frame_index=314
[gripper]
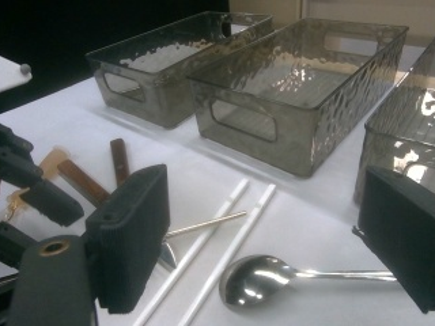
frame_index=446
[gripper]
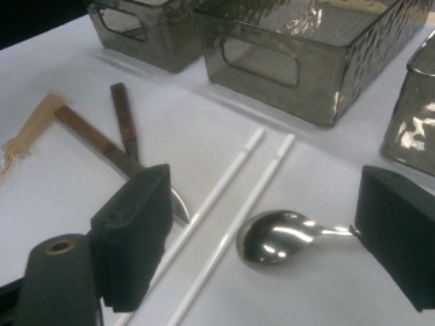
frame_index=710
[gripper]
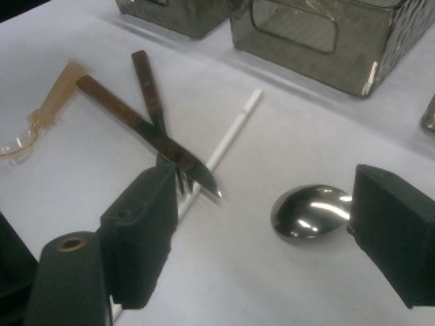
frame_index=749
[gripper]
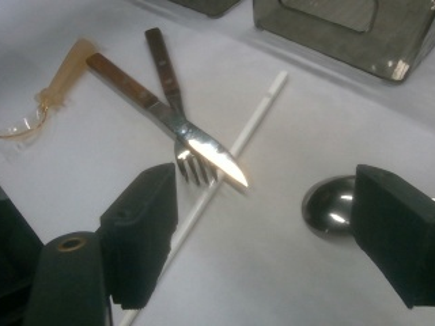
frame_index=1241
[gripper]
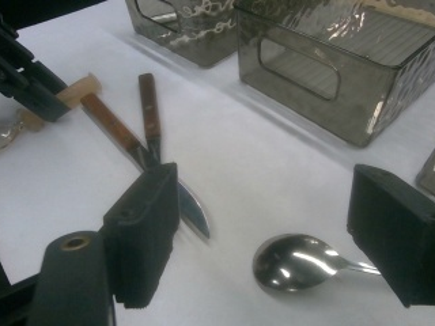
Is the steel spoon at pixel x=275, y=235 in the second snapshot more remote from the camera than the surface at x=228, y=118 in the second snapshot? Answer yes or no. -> no
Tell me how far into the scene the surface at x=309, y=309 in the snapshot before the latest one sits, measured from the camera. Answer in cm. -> roughly 14.3 cm
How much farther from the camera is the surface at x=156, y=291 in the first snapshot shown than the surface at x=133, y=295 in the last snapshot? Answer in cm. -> 14.2 cm
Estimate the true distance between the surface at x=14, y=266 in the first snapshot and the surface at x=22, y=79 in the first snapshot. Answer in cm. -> roughly 12.0 cm
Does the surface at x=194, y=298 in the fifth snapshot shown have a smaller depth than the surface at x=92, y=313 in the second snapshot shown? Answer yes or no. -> no
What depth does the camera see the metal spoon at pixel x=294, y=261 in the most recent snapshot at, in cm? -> roughly 17.6 cm
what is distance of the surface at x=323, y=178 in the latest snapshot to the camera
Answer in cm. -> roughly 22.2 cm
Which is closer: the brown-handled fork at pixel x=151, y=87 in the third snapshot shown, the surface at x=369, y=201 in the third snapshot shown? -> the surface at x=369, y=201 in the third snapshot shown
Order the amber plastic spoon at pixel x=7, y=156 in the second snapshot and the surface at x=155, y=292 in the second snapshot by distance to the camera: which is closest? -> the surface at x=155, y=292 in the second snapshot
